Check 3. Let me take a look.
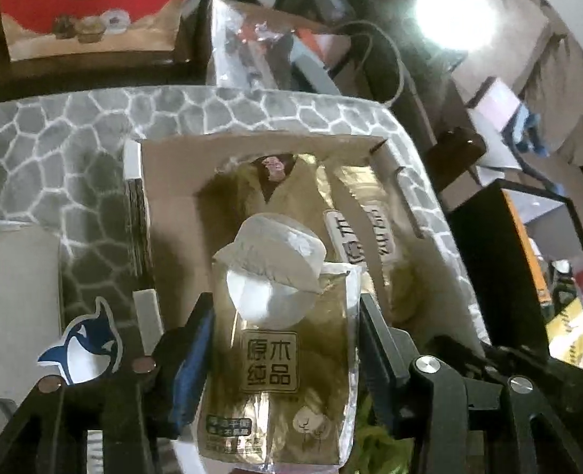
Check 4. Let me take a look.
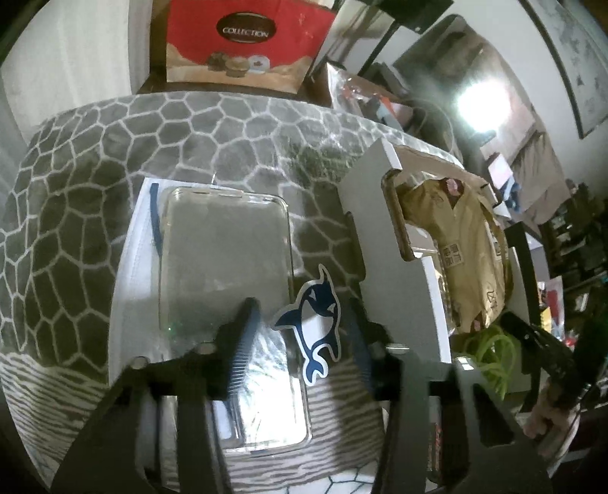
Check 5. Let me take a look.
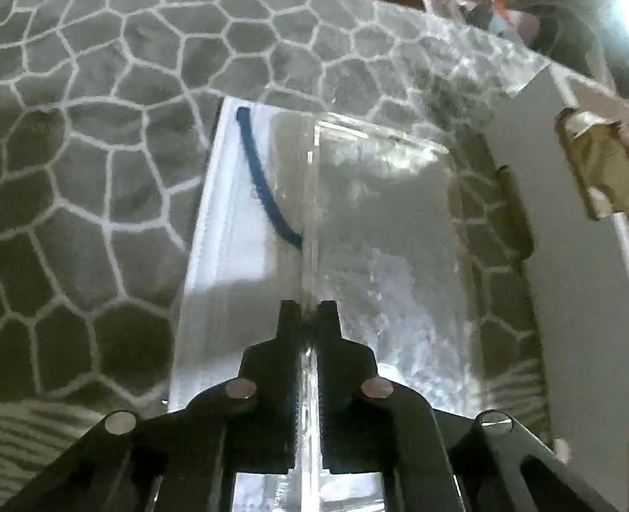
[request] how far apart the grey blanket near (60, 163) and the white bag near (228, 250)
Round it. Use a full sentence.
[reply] The actual distance between the grey blanket near (60, 163) and the white bag near (228, 250) is close to 0.08 m.
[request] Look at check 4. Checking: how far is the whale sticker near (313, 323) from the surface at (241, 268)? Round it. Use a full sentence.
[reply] The actual distance between the whale sticker near (313, 323) and the surface at (241, 268) is close to 0.05 m.
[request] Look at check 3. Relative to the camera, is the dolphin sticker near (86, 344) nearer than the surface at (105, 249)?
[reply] Yes
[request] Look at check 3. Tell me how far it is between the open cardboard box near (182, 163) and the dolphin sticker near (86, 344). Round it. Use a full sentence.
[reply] As the crow flies, the open cardboard box near (182, 163) to the dolphin sticker near (86, 344) is 0.12 m.
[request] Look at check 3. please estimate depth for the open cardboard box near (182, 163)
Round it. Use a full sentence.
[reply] Along the camera's viewing axis, the open cardboard box near (182, 163) is 0.18 m out.
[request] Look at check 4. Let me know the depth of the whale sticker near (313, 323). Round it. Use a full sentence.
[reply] The whale sticker near (313, 323) appears at a camera distance of 0.13 m.
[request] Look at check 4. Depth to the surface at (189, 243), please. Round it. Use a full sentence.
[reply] Measured from the camera, the surface at (189, 243) is 0.13 m away.
